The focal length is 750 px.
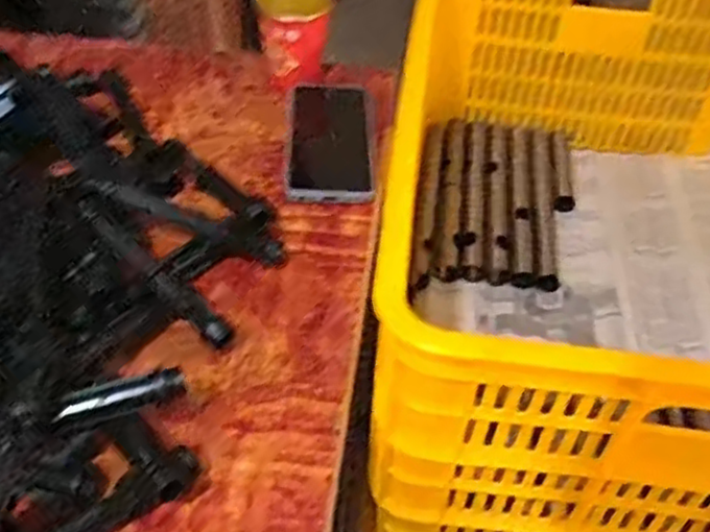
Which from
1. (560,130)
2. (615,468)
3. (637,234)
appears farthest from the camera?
(560,130)

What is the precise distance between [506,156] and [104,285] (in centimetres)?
57.2

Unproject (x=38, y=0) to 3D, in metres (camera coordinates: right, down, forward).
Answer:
(-0.700, -0.587, 1.648)

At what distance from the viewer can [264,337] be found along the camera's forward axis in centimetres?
52.3

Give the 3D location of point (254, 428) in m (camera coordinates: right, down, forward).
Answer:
(-0.064, 0.103, 0.474)

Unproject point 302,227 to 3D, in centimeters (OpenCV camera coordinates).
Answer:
(-4.2, -3.1, 59.9)

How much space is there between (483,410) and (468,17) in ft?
1.866

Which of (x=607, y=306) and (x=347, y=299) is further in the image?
(x=607, y=306)

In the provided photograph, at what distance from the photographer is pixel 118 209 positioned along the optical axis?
540 mm

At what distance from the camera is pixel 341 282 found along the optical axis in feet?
1.862

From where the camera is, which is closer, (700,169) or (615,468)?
(615,468)

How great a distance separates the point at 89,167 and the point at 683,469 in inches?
18.18

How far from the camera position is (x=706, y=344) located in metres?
0.746

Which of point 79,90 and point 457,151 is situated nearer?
point 79,90

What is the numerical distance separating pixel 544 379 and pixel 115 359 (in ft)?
0.913

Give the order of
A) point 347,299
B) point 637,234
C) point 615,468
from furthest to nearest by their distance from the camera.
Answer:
1. point 637,234
2. point 347,299
3. point 615,468

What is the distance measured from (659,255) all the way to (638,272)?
0.044m

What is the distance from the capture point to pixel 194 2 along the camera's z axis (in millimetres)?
1727

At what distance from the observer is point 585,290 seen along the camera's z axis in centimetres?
77.8

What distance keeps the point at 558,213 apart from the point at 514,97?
173mm

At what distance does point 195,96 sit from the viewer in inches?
28.34

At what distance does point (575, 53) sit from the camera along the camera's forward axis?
0.893m

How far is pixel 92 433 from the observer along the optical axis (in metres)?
0.434
